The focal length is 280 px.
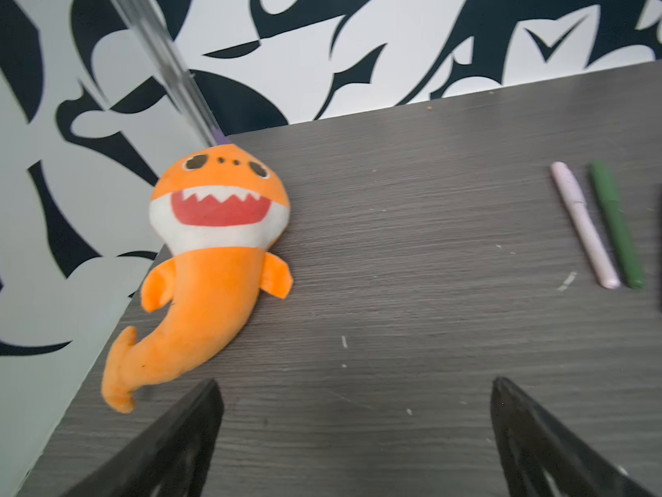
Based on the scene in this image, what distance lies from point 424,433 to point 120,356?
22.7cm

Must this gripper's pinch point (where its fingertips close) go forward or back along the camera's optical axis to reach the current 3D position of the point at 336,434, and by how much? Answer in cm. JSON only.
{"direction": "forward", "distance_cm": 10.1}

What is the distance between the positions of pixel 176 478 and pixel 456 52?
545 millimetres

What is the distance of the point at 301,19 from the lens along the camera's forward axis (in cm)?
41.8

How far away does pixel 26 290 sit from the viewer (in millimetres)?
305

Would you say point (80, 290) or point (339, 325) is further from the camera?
point (80, 290)

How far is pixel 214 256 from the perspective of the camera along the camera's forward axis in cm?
24.7

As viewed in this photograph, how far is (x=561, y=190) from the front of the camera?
0.260 meters

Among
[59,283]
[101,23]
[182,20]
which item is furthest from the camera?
[182,20]

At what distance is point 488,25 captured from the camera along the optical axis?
38.9 cm

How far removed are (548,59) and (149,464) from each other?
0.611m

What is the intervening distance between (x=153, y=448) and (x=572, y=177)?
0.358 meters

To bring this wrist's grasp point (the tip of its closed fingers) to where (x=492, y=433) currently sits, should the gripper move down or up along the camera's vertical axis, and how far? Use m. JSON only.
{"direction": "down", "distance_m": 0.062}

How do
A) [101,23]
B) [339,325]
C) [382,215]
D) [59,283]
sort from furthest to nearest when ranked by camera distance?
[101,23] > [59,283] > [382,215] > [339,325]

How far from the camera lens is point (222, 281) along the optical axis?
0.807 ft

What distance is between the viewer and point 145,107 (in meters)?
0.444

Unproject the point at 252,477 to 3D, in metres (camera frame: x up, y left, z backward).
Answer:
(-0.143, 0.051, -0.197)

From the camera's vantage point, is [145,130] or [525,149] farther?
[145,130]

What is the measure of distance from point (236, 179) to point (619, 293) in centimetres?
32.6

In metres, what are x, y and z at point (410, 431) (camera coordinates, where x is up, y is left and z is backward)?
(-0.113, -0.054, -0.185)

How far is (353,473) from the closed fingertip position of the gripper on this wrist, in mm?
122

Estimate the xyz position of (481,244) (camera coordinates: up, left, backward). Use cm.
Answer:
(0.4, -14.4, -25.4)

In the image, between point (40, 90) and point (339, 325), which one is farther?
point (40, 90)

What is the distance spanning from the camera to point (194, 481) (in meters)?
0.086

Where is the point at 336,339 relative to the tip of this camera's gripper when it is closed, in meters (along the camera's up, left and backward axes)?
(-0.024, 0.001, -0.142)

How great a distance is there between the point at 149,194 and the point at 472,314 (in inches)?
18.38

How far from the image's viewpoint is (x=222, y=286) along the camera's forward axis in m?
0.245
